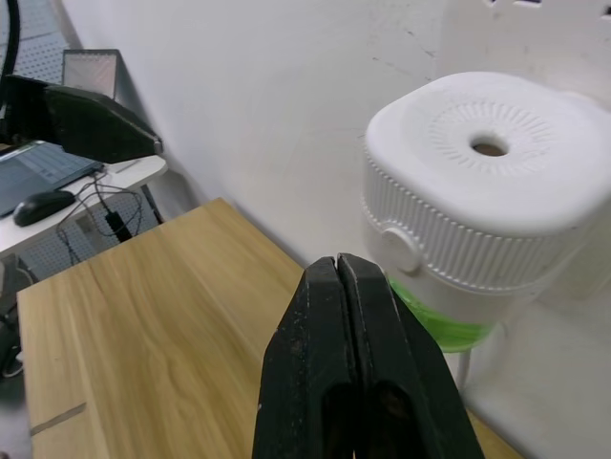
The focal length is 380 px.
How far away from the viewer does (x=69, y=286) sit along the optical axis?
1.525 ft

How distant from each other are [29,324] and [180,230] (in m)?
0.20

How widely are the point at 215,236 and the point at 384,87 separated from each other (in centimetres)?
34.8

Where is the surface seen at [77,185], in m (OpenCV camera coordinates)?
(-0.485, -0.094, 0.787)

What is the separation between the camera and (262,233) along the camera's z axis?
0.50 meters

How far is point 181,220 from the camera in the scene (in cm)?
54.8

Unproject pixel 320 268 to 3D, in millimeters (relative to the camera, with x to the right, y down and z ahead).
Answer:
(3, 9, 83)

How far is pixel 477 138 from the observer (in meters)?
0.10

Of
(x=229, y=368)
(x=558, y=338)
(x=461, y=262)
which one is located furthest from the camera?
(x=229, y=368)

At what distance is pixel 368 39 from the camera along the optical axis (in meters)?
0.20

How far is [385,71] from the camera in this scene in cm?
20.4

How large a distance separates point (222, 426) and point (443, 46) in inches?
11.76

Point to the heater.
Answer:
(482, 181)

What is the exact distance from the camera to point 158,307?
408mm

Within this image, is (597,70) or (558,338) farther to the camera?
(558,338)

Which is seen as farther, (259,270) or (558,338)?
(259,270)

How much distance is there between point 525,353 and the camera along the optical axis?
0.708 feet

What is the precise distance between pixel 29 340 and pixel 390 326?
47.0 centimetres
